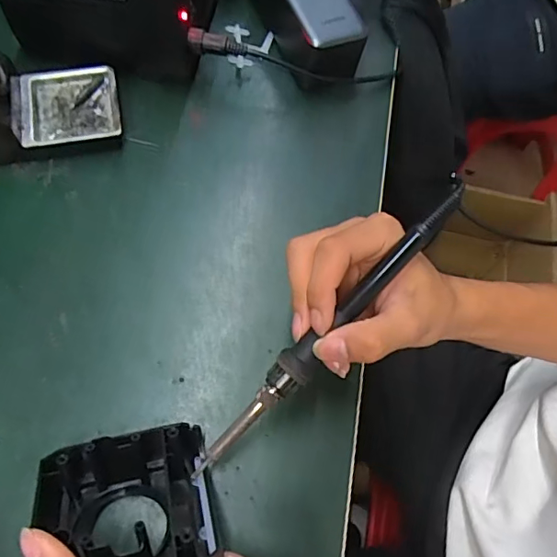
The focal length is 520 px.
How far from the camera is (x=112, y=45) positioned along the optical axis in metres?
0.406

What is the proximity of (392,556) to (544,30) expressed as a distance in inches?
26.47

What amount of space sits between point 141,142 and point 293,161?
0.121 m

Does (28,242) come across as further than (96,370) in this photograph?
Yes

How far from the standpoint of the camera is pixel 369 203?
1.325ft

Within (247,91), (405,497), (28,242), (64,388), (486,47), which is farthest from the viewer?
(486,47)

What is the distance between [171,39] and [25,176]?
15.4 cm

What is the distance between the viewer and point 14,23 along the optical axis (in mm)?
396

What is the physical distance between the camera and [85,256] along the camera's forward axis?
36.5 centimetres

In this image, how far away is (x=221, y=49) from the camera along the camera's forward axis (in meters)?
0.407

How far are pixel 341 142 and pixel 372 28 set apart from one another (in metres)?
0.129

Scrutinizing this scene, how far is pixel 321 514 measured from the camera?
315mm

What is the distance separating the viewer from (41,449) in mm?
314

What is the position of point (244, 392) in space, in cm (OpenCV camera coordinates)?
(-2.2, 7.4, 33.6)

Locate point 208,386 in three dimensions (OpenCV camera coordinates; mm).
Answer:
(-46, 70, 336)

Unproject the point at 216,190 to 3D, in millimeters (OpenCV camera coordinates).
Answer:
(-47, -67, 395)

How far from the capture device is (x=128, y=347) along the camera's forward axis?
1.122ft

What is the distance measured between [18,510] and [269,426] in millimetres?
156

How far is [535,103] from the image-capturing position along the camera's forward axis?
74.1 cm

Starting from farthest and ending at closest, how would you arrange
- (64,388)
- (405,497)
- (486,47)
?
(486,47) > (405,497) > (64,388)

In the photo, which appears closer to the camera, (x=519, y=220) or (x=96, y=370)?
(x=96, y=370)

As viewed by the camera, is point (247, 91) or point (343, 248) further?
point (247, 91)

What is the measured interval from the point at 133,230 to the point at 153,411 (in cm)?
13.1
